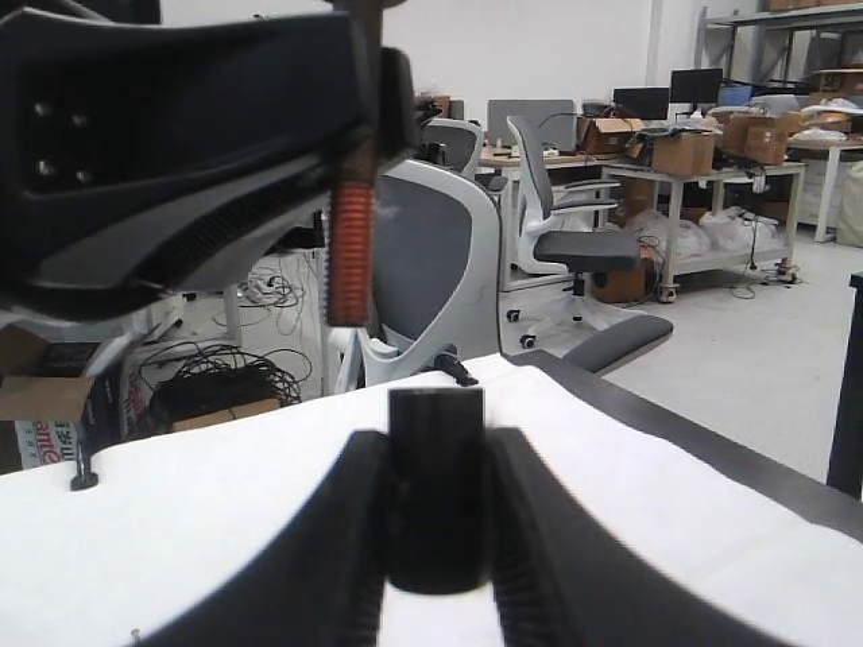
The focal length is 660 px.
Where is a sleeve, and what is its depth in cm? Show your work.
Position in the image: (434, 411)
Opposite edges: (436, 388), (436, 595)
Span in pixels = 595 - 388 = 207 px
Actual span: about 3.2 cm
Distance = focal length * actual span / span in pixels = 660 * 3.2 / 207 = 10.2 cm
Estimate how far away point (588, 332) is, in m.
2.934
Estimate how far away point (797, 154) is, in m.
4.554
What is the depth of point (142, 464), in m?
0.617
